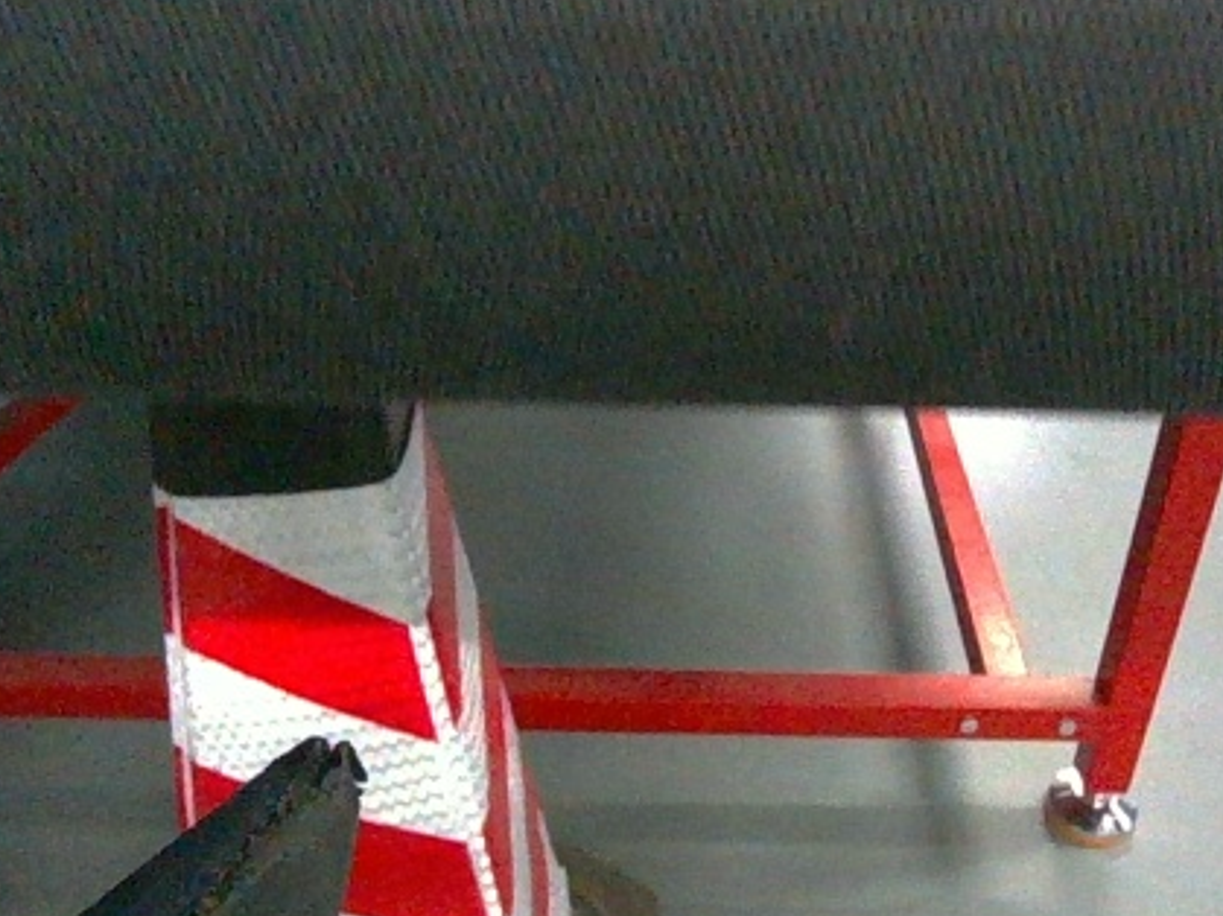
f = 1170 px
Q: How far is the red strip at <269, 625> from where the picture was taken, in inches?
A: 21
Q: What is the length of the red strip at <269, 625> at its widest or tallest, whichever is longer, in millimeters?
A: 125
